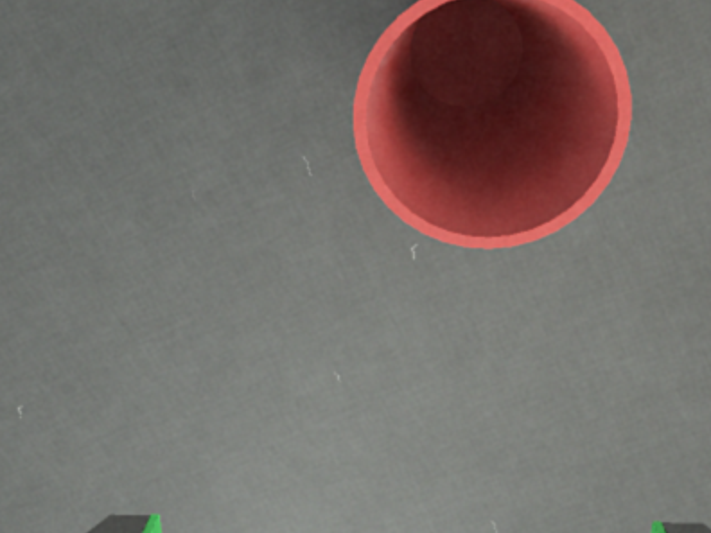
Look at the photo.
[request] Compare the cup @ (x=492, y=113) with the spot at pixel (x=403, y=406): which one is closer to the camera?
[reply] The cup @ (x=492, y=113) is nearer the lens.
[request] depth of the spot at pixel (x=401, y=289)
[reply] Around 32.5 centimetres.
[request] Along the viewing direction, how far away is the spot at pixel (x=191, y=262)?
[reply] It's about 32.7 centimetres away.
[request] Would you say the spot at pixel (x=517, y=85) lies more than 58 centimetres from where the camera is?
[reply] no
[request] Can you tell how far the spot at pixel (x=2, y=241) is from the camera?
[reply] 32.9 centimetres.
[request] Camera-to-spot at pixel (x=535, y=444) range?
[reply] Estimated at 35.2 centimetres.
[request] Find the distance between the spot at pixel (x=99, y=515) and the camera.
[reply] Close to 38.6 centimetres.
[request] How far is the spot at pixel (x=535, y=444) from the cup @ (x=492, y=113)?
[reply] Roughly 15.7 centimetres.
